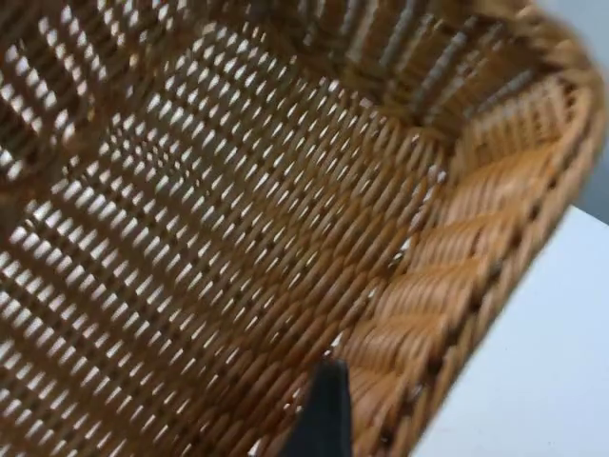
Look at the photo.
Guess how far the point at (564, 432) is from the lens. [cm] Maybe 40 centimetres.
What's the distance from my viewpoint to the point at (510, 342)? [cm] I'd say 43 centimetres.
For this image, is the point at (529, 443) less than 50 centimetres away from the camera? Yes.
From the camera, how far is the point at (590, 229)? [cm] Roughly 49 centimetres.
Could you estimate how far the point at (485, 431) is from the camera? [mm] It's roughly 394 millimetres from the lens.
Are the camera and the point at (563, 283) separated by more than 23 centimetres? Yes.
